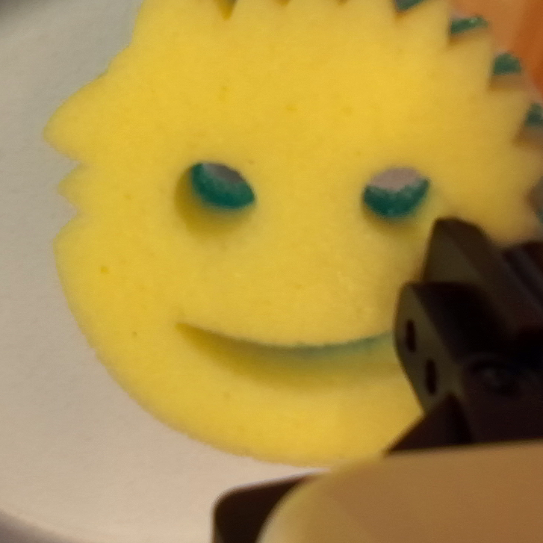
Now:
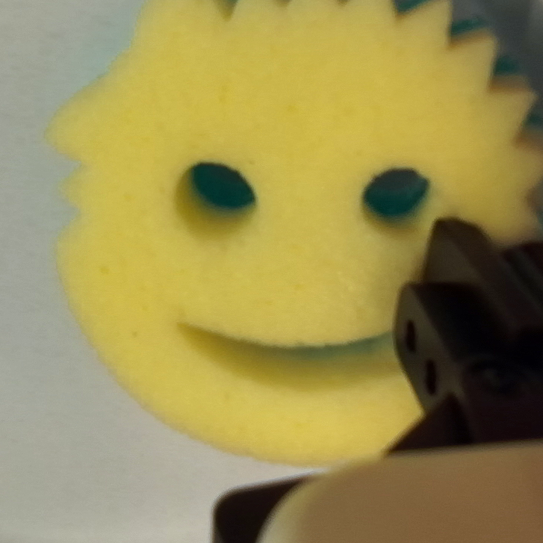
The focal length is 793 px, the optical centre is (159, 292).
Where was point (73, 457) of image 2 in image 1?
[134, 457]
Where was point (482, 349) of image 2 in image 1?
on the gripper
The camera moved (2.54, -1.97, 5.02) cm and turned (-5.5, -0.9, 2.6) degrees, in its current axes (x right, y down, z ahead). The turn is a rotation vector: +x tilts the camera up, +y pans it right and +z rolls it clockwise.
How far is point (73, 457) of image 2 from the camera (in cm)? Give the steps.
Match in image 1: (134, 457)
Lens distortion: small
Without the rotation = (134, 457) rotated by (5.5, 0.9, -2.6) degrees = (152, 380)
Shift in x = 152 - 73 = 79 px
Pixels from centre = 152 - 159 = -7 px
Depth = (focal length * move right - pixels from centre * move ahead) / shift = (793 * 2.54 - (-7) * 5.02) / 79 = (2014.22 - (-35.14)) / 79 = 2049.36 / 79 = 25.9 cm
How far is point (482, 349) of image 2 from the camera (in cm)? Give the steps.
Match in image 1: it moves with the camera, so can't triangulate
Depth: about 12.3 cm
